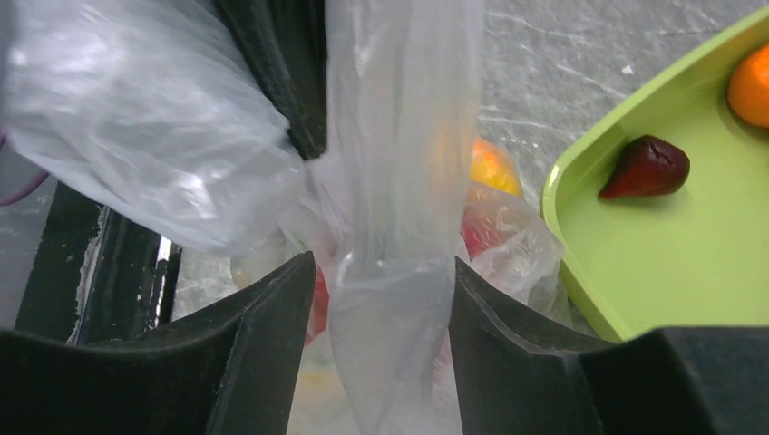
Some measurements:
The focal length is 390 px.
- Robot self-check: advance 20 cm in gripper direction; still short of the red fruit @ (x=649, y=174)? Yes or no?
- no
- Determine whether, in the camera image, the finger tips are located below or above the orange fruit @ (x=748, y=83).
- In the camera image, the finger tips are below the orange fruit @ (x=748, y=83).
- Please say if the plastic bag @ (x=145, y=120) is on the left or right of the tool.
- Left!
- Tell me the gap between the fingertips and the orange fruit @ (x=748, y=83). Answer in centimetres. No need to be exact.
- Approximately 38 cm.
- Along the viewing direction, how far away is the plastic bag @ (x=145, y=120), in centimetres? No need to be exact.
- Somewhere near 7 cm.
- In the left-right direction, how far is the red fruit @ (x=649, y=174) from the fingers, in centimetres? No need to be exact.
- 21 cm to the right, roughly.
